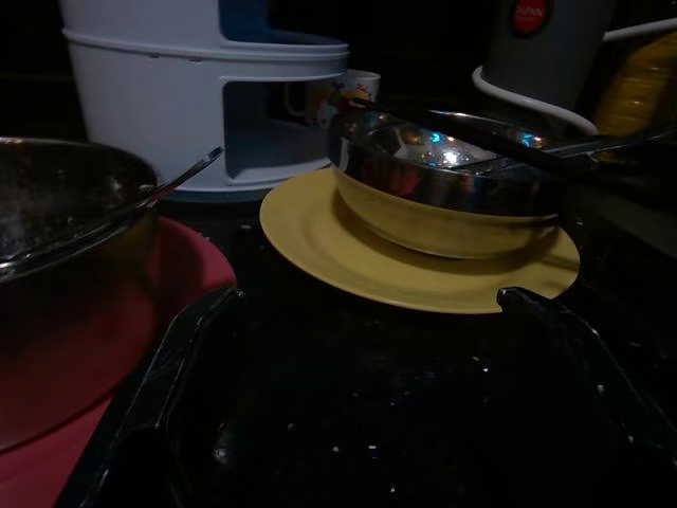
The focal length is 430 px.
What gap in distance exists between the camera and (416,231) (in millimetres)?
250

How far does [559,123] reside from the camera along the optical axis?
477 mm

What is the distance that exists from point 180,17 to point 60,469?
26.6cm

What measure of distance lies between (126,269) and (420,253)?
18.4 cm

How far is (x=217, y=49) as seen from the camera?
0.29m

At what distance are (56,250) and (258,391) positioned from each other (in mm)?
93

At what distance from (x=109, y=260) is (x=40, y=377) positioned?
0.04 meters

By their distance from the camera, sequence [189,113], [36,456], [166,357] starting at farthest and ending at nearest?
[189,113], [36,456], [166,357]

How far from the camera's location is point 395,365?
0.664ft

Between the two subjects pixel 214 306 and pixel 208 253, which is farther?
pixel 208 253

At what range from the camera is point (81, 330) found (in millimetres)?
153

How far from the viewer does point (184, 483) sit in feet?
0.21

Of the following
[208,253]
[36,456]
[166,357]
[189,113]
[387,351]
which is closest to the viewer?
[166,357]

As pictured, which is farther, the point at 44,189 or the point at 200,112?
the point at 200,112

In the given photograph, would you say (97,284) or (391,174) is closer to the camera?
(97,284)

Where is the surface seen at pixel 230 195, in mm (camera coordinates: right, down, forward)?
(-89, -42, 340)

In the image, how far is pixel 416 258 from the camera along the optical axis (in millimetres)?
285

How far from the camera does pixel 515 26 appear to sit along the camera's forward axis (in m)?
0.46

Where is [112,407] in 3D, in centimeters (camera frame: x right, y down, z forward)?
(-3.6, 2.5, 6.6)

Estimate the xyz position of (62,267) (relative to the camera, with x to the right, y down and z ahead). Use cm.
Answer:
(-9.0, 0.6, 13.8)

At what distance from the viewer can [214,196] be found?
0.34m

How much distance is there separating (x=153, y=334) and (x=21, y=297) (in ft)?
0.24

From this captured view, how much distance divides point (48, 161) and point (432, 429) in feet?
0.75
